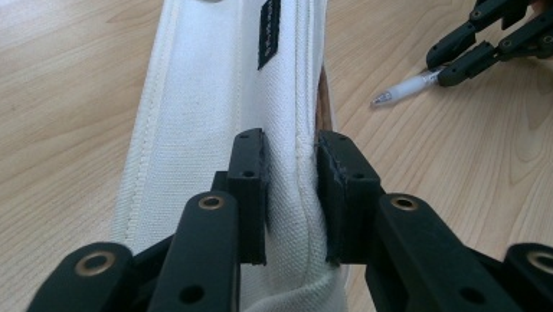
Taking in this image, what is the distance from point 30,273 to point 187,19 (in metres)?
0.175

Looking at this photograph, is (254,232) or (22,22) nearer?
(254,232)

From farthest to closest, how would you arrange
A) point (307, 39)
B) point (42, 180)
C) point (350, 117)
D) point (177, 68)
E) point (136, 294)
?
1. point (350, 117)
2. point (177, 68)
3. point (42, 180)
4. point (307, 39)
5. point (136, 294)

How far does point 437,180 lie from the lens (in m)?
0.216

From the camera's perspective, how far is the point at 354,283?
6.62 inches

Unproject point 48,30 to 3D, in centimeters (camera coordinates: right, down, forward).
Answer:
(-14.7, -8.1, 19.9)

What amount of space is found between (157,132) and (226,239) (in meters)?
0.131

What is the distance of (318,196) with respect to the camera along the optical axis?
9.8 centimetres

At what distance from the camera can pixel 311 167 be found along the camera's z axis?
0.101 meters

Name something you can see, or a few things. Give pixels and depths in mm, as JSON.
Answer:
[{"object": "white canvas pouch", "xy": [218, 97], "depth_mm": 191}, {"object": "wooden table", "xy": [45, 102], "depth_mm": 175}, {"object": "translucent pen", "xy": [405, 89], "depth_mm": 244}]

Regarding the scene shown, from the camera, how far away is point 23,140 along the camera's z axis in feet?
0.533

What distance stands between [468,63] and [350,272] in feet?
0.608

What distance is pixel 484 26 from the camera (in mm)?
256

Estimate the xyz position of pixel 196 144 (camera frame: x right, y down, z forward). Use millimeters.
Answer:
(-45, -6, 176)

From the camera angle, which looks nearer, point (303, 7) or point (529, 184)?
point (303, 7)

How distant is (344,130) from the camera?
0.713 ft

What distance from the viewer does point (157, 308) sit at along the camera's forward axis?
47 millimetres

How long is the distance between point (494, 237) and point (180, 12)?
0.261 meters
